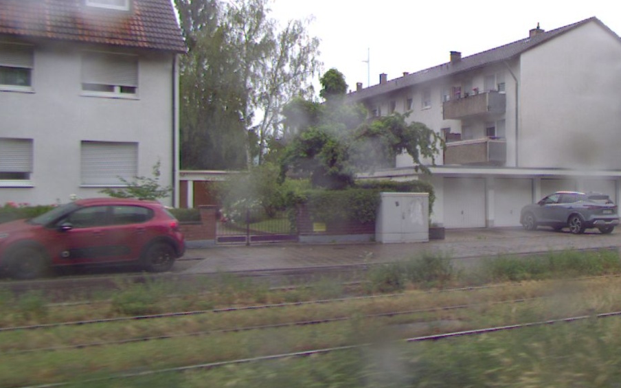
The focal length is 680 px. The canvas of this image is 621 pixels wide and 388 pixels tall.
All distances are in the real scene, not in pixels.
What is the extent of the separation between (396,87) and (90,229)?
125 ft

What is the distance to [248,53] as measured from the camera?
40.4 m

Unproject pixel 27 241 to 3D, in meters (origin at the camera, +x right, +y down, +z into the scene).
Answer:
(-5.59, 0.90, 14.42)

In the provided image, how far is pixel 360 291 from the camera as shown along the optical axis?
33.6 feet

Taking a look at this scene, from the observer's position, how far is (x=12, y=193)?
72.6ft

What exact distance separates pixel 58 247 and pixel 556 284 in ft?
31.7

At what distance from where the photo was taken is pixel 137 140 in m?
23.6

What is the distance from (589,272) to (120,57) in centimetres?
1721

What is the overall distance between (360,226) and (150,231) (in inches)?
319

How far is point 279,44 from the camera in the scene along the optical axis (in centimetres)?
4085

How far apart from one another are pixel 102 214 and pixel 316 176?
9.89 metres

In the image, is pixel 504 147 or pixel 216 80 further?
pixel 216 80

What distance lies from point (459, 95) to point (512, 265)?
28774mm

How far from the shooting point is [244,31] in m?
41.9

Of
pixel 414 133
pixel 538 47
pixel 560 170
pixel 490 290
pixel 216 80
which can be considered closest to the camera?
pixel 490 290

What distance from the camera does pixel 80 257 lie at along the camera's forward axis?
14.6 metres

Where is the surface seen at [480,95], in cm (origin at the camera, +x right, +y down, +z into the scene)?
(985, -549, 3817)

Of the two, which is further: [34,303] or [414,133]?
[414,133]

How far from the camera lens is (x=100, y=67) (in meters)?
23.3

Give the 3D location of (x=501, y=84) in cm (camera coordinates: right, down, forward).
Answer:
(1120, -613, 3843)

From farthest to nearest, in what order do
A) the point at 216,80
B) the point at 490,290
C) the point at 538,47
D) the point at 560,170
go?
the point at 216,80
the point at 538,47
the point at 560,170
the point at 490,290

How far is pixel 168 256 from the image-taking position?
15.2 meters

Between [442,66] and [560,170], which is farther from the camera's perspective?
[442,66]
